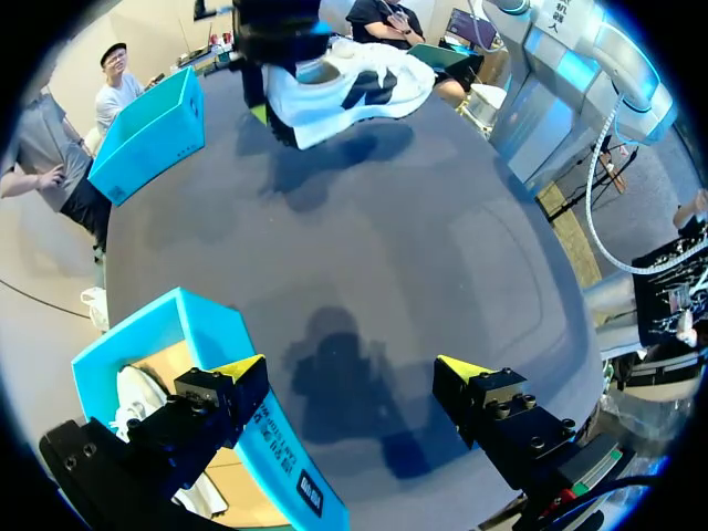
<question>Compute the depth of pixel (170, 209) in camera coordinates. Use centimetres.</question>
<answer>approx. 35.8 cm</answer>
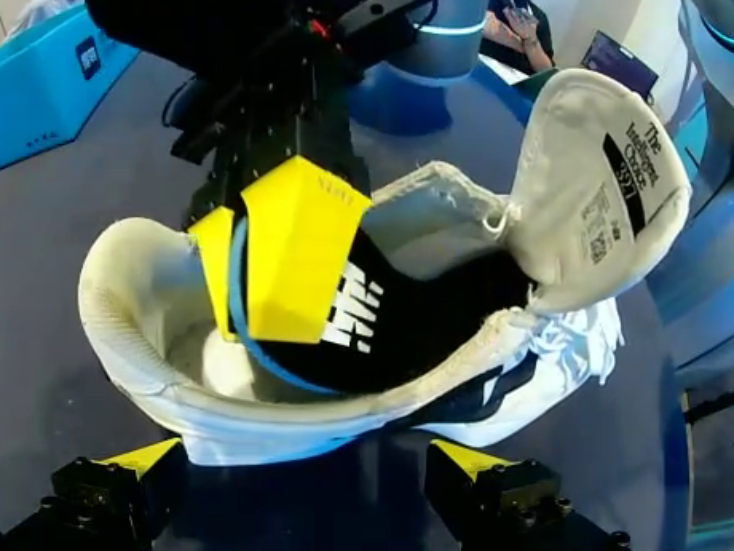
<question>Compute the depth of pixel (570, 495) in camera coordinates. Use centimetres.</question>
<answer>approx. 16.5 cm</answer>
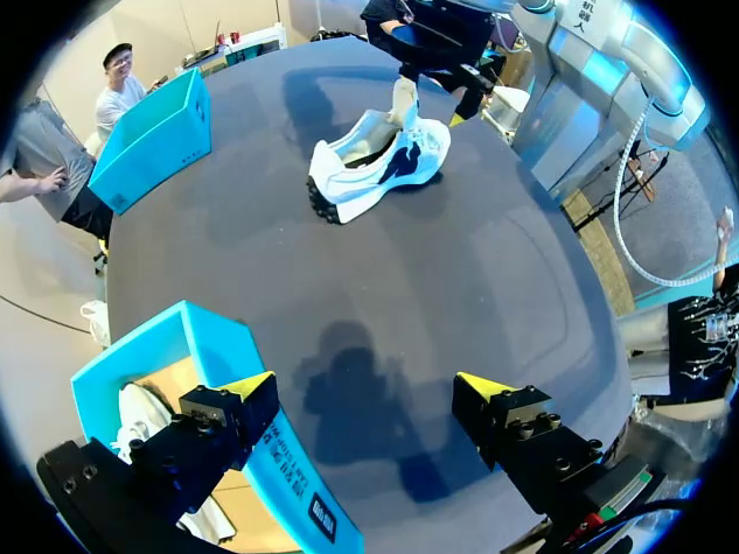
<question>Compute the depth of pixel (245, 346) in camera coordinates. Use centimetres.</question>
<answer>approx. 26.5 cm</answer>
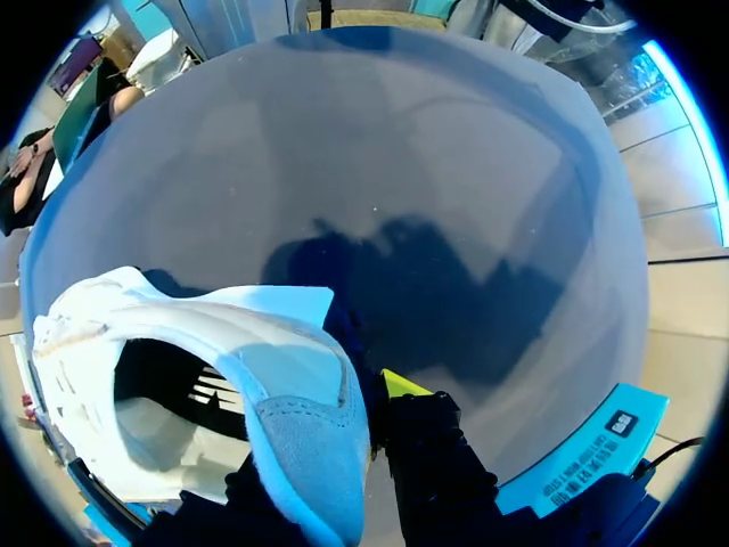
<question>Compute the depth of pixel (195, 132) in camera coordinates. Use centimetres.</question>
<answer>approx. 16.4 cm</answer>
